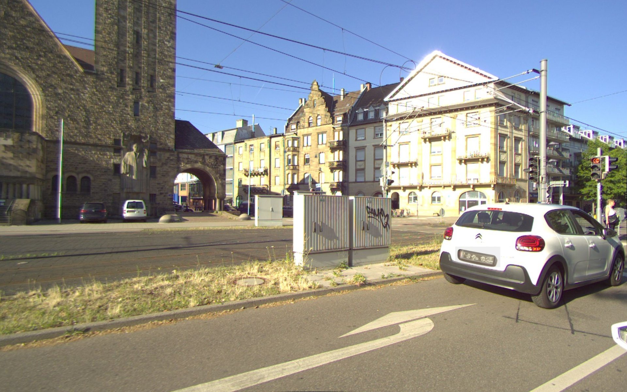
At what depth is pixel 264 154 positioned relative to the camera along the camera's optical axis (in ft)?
225

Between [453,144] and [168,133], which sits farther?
[453,144]

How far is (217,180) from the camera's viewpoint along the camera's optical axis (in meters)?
35.8

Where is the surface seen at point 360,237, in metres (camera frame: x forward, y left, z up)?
(6.93, -0.96, -0.82)

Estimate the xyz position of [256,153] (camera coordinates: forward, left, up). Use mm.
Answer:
(69846, 12804, 9444)

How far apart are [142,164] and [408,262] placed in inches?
1243

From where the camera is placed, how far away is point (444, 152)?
48347mm

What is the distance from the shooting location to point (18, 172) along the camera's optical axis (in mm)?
24551

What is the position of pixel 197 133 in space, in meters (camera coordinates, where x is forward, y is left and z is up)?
(36.56, 13.53, 7.10)

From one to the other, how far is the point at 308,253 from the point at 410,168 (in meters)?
47.9

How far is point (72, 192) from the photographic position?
95.6 ft

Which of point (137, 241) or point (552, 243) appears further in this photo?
point (137, 241)

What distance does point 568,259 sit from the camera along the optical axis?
4.91 meters

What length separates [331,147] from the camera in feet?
196

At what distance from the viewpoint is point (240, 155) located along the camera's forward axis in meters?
73.4

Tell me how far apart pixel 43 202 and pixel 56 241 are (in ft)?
76.5

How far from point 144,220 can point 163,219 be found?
5.38 feet

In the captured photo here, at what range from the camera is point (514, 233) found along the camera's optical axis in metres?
4.70

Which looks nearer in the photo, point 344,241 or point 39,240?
point 344,241

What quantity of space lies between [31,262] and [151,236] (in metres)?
5.46

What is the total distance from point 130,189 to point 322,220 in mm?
30720

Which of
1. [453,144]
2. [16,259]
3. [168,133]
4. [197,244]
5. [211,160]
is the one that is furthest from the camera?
[453,144]

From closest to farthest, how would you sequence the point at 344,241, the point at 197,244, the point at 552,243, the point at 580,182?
the point at 552,243
the point at 344,241
the point at 197,244
the point at 580,182
